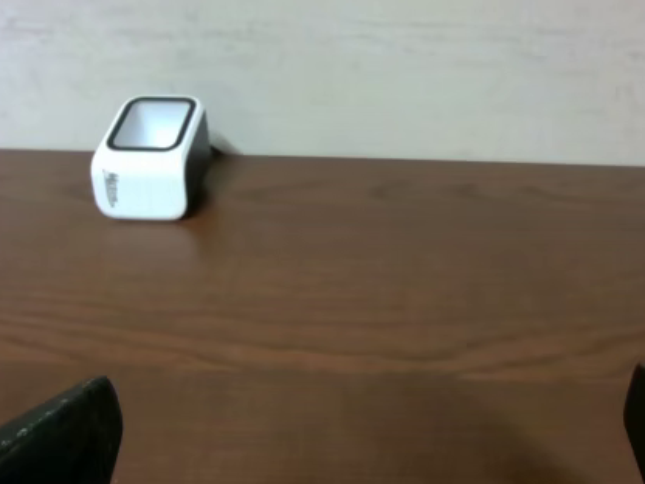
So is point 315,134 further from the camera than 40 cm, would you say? Yes.
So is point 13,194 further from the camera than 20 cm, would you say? Yes.
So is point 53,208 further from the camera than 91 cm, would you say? No.
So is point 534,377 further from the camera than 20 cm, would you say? Yes.
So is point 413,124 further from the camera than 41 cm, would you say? Yes.
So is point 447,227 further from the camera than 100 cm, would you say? No.
